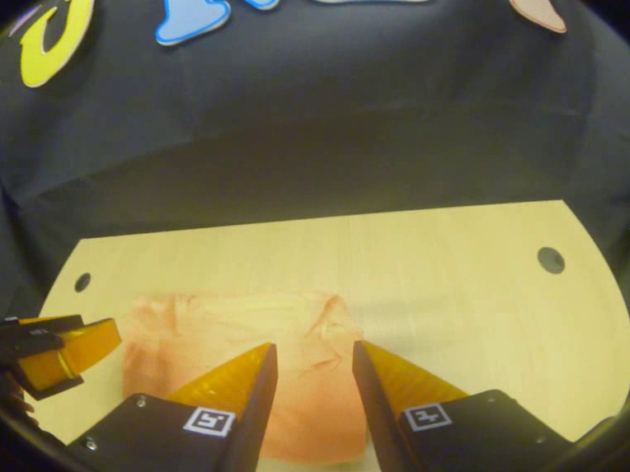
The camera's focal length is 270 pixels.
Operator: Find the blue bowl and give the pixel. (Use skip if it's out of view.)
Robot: skip
Operator: Which is the closer of the two, pixel column 326, row 262 or pixel column 213, row 221?
Robot: pixel column 326, row 262
Operator: Can you see the table? Yes or no?
Robot: yes
